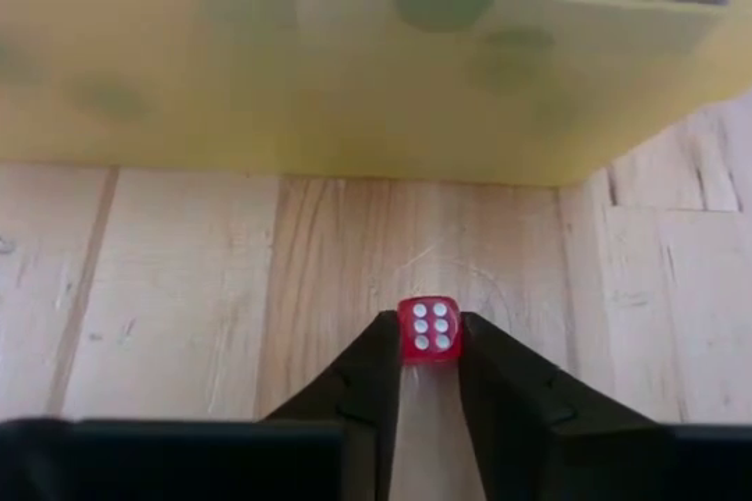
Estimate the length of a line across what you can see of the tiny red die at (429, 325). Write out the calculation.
True size ≈ 1.5 cm
Opposite edges: (428, 296), (432, 363)
Size in pixels = √((432 - 428)² + (363 - 296)²) = 67 px
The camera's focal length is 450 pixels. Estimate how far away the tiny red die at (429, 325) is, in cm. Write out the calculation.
Depth = focal length · true size / size in pixels = 450 · 1.5 / 67 = 10.1 cm
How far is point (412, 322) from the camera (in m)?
0.102
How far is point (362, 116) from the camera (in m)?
0.094
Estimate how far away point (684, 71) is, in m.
0.076
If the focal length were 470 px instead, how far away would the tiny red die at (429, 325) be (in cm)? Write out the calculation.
Depth = focal length · true size / size in pixels = 470 · 1.5 / 67 = 10.5 cm
